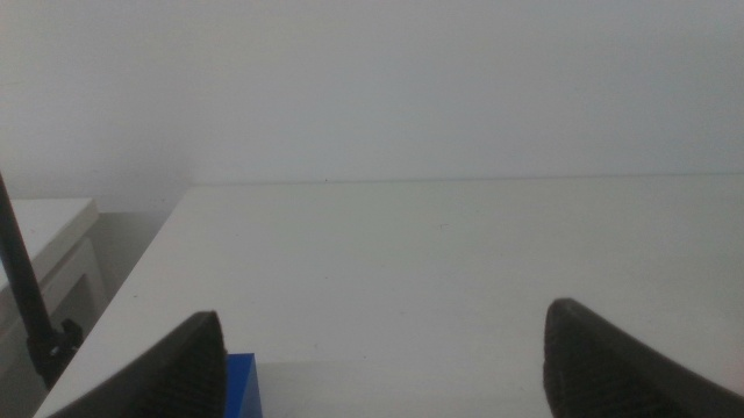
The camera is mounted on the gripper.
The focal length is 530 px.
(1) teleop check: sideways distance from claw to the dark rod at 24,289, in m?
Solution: Probably 0.284 m to the left.
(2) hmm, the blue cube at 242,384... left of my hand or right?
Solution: Left, as far as I can tell.
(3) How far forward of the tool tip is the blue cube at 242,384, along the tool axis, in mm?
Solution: Around 130 mm forward.
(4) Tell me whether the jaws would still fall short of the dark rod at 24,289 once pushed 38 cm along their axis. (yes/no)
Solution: no
